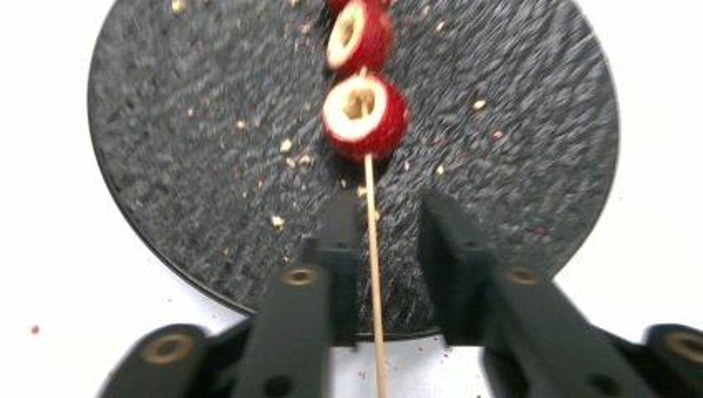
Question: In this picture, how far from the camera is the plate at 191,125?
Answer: ~5.4 inches

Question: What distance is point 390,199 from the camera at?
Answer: ~5.4 inches

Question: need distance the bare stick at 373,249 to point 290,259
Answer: ~1.2 inches

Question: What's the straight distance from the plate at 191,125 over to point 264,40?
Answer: ~2.0 inches

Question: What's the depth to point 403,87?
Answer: ~6.2 inches

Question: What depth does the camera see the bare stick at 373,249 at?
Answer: ~4.2 inches

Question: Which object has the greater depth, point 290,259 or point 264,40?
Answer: point 264,40

